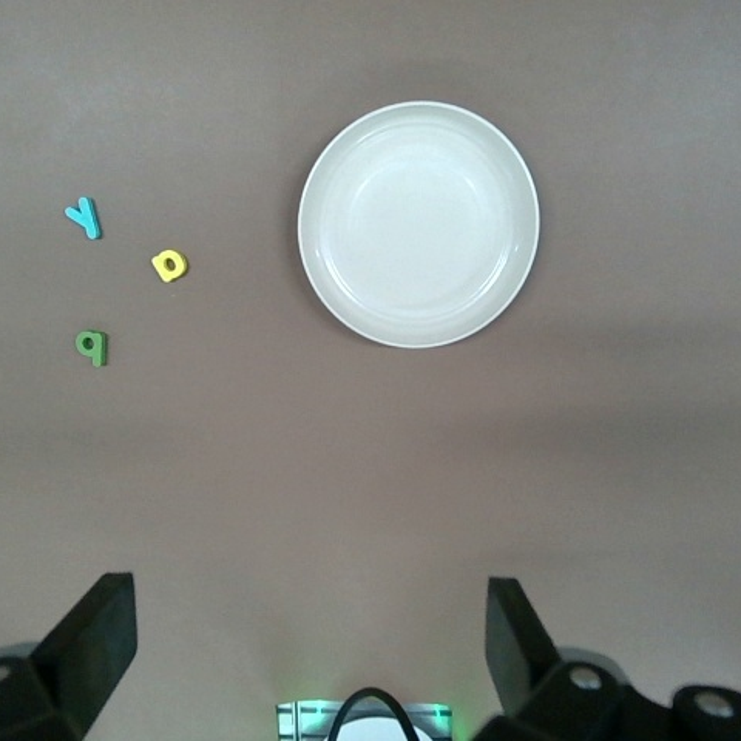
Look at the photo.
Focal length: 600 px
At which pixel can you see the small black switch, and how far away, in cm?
No small black switch visible

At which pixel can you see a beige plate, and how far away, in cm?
(419, 226), 50.8 cm

